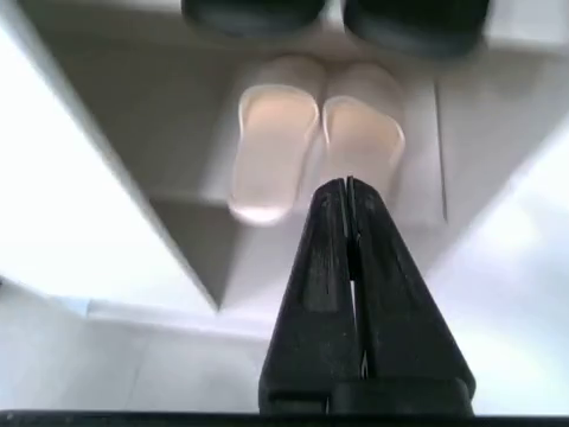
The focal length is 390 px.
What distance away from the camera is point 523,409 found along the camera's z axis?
0.671 meters

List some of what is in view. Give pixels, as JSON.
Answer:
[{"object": "white slippers", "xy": [350, 136]}]

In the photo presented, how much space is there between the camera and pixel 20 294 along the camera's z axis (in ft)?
2.761

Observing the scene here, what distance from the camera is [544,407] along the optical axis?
2.194 feet

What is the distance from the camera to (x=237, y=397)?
71.8 centimetres
